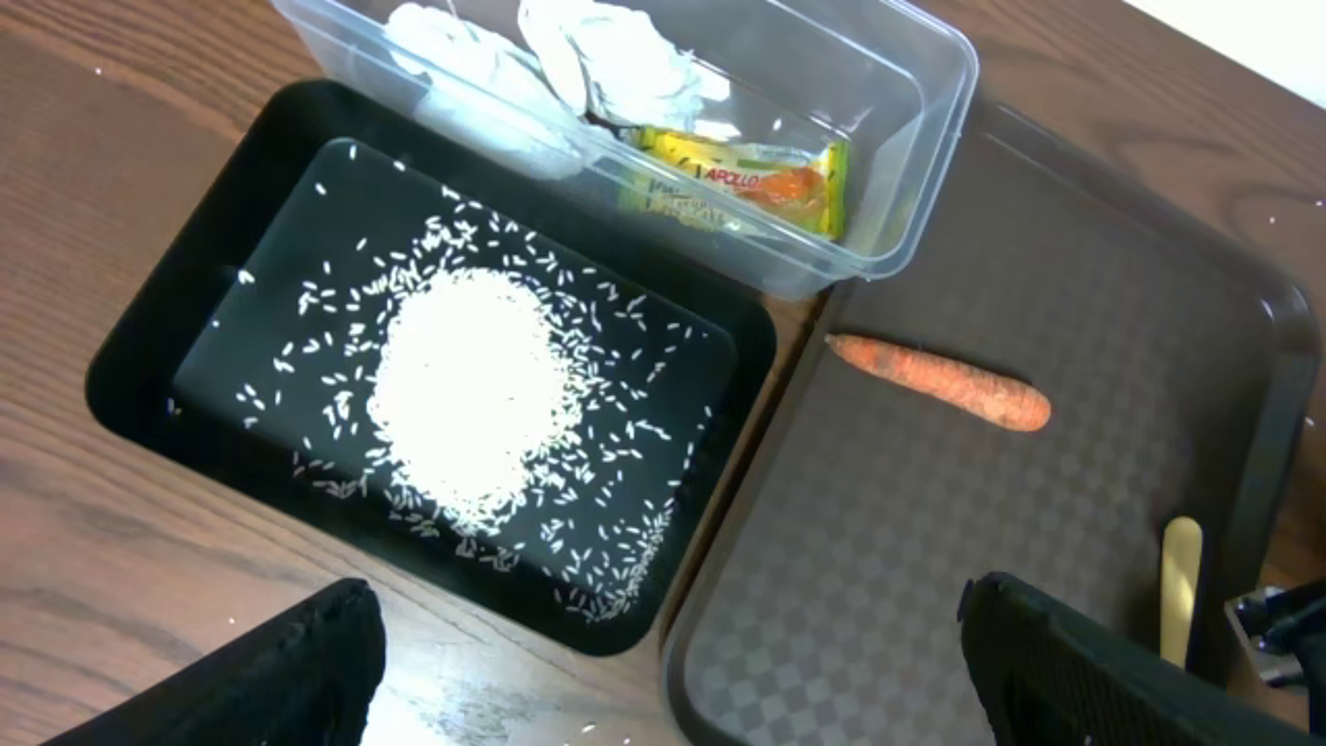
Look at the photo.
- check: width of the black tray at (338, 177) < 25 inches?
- yes
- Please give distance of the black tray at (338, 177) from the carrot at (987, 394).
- 14.7 inches
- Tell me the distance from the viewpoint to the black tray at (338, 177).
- 13.9 inches
